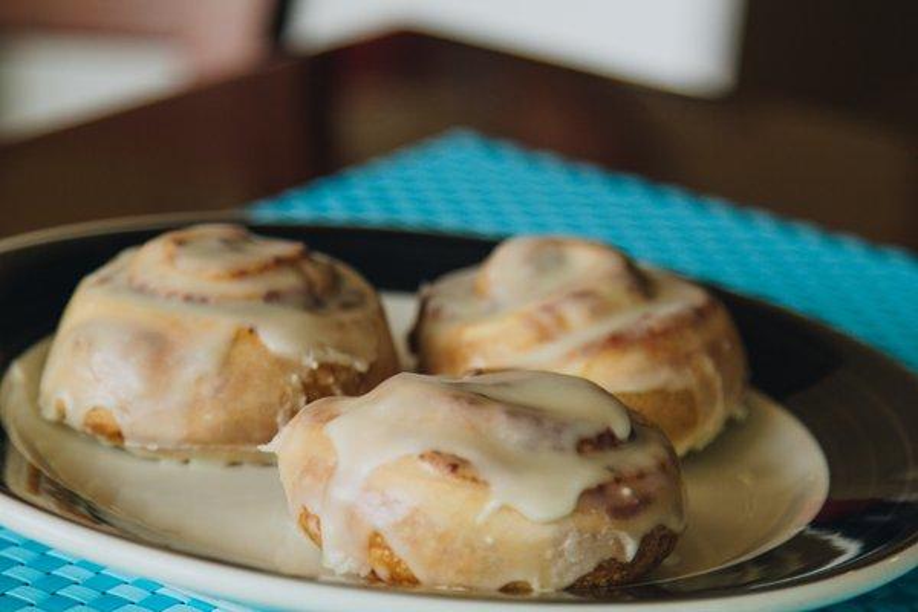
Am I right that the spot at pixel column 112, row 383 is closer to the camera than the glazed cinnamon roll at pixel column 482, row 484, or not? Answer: no
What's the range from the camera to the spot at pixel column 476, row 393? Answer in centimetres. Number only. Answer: 52.4
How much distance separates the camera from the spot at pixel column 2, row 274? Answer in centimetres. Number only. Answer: 64.6
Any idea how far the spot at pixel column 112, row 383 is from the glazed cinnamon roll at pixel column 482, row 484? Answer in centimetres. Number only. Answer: 12.2
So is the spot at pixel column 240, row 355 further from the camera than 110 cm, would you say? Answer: no
